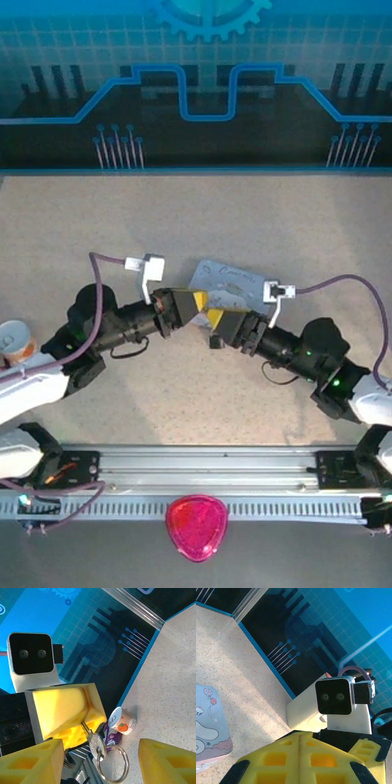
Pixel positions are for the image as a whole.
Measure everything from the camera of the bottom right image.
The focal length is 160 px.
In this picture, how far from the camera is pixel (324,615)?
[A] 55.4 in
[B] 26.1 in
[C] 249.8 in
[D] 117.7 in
B
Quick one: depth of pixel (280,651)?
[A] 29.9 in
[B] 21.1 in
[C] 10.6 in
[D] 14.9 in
A
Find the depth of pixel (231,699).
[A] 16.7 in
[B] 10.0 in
A
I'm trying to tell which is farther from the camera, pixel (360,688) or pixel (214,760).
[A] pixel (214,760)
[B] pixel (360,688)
A
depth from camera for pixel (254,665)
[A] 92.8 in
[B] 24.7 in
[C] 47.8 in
B
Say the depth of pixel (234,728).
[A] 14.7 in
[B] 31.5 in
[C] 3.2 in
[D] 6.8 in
A
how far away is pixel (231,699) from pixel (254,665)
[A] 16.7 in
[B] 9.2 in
B
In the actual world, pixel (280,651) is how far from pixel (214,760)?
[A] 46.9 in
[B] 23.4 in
B
